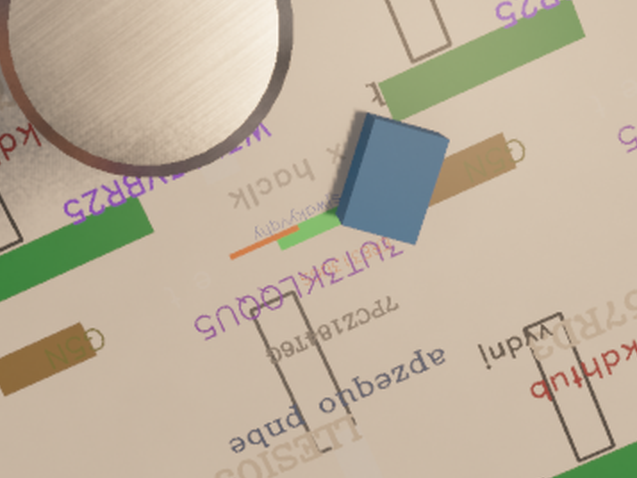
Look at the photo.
[request] Can you tell if the can at pixel (143, 27) is more than 6.2 inches away from the camera?
1) Yes
2) No
[reply] 1
[request] I'm wondering how far the block at pixel (391, 179) is from the can at pixel (143, 27).
1) 5 inches
2) 3 inches
[reply] 1
[request] Looking at this photo, what's the depth of the point at (220, 143)?
1) 20 inches
2) 10 inches
[reply] 2
[request] How far would I have to move to get from the point at (4, 320) to the point at (222, 227) in a straight line?
1) 2 inches
2) 3 inches
3) 7 inches
4) 1 inch
[reply] 2
[request] what is distance of the block at pixel (391, 179) to the camera
1) 26 inches
2) 14 inches
[reply] 2
[request] Estimate depth: the point at (400, 307).
1) 16 inches
2) 8 inches
3) 4 inches
4) 31 inches
[reply] 1
